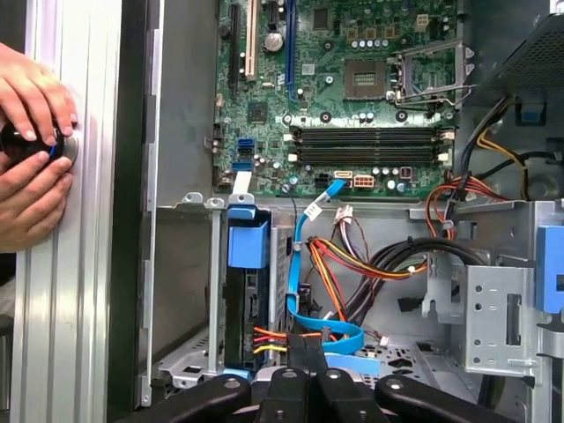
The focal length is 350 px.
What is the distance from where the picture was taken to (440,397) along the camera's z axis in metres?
0.098

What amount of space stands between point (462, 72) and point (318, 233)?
19.9 cm

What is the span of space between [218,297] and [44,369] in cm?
35.5

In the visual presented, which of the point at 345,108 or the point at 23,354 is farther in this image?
the point at 23,354

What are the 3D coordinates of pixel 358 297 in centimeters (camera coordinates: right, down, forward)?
(6.5, 6.9, 29.6)

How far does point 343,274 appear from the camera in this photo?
0.360 m

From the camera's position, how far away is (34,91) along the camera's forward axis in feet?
1.243

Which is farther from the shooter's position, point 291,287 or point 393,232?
point 393,232

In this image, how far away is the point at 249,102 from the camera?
14.57 inches

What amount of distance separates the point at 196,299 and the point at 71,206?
21.8 centimetres

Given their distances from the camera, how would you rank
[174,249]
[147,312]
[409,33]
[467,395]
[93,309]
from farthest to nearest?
1. [93,309]
2. [409,33]
3. [174,249]
4. [467,395]
5. [147,312]

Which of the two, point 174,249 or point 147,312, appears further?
point 174,249

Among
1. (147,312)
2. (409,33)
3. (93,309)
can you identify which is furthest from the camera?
(93,309)

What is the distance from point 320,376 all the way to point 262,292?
121mm

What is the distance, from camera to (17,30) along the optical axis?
18.17 inches

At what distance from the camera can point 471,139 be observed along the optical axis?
1.048ft

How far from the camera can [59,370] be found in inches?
16.93

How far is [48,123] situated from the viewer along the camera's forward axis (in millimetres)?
396

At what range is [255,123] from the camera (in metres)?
0.369

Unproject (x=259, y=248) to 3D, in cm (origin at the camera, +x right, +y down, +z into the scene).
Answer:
(-1.4, 2.1, 22.3)

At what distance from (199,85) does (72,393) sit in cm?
40.0

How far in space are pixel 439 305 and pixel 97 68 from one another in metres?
0.465

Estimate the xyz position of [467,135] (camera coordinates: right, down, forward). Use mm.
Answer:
(181, -79, 338)
